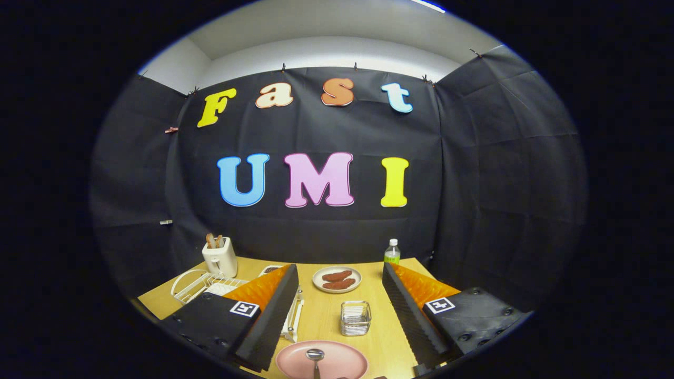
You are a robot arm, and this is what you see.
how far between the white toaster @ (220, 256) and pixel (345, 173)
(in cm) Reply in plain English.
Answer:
My estimate is 71.6 centimetres.
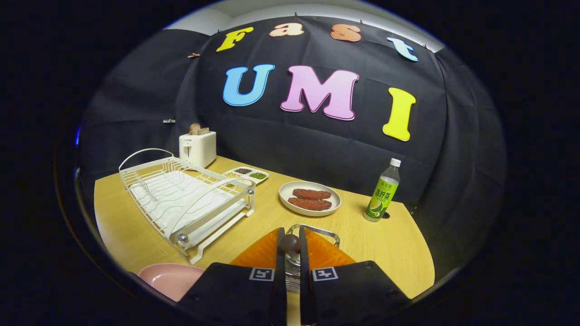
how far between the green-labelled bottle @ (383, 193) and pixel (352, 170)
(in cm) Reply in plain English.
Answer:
My estimate is 29.8 centimetres.
